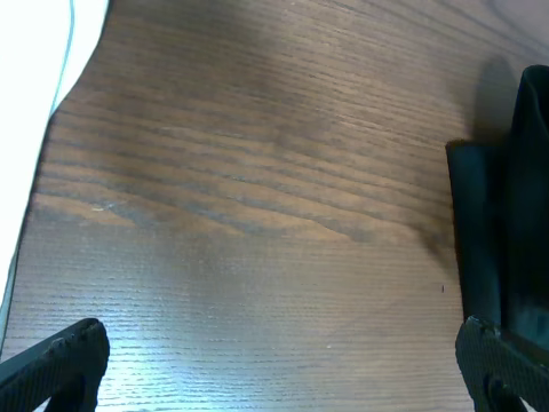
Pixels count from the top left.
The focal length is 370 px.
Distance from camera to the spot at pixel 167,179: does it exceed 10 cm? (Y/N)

Y

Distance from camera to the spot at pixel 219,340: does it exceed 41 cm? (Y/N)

N

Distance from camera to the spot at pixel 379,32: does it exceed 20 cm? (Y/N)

Y

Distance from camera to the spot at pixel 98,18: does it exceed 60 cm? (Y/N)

N

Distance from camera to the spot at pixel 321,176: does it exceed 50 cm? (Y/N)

N

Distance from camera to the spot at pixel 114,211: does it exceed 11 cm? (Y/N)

Y

